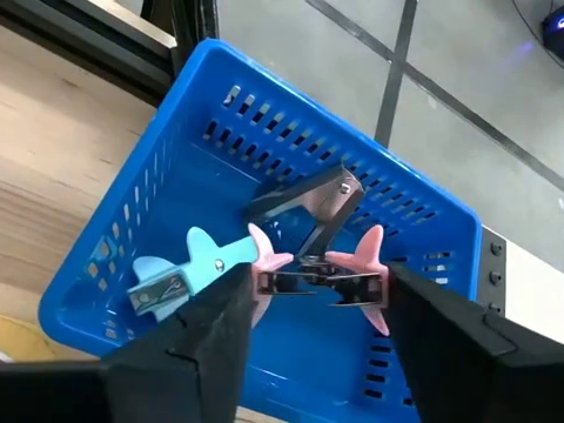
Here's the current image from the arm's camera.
What depth does the camera see the spot at pixel (538, 51) at? Answer in a sentence.
The camera's distance to the spot at pixel (538, 51) comes out to 254 cm.

What's the distance from my viewpoint to the spot at pixel (543, 196)? Answer in a sentence.
The z-distance from the camera to the spot at pixel (543, 196) is 205 cm.

distance from camera to the spot at pixel (201, 381)? Answer in a sentence.
The spot at pixel (201, 381) lies at roughly 6 cm from the camera.

Estimate the camera's range to the spot at pixel (437, 102). Answer in a sentence.
The spot at pixel (437, 102) is at a depth of 183 cm.

What's the distance between the spot at pixel (538, 51) and the spot at pixel (201, 381)? Answer in a sentence.
In the real scene, the spot at pixel (538, 51) and the spot at pixel (201, 381) are separated by 324 cm, point to point.

What is the depth value of the spot at pixel (68, 161)? Answer in a sentence.
Looking through the camera, the spot at pixel (68, 161) is about 16 cm away.

Between the spot at pixel (437, 102) and the spot at pixel (68, 161), how far is it? Answer in a sentence.
Going straight from the spot at pixel (68, 161) to the spot at pixel (437, 102) covers 193 cm.

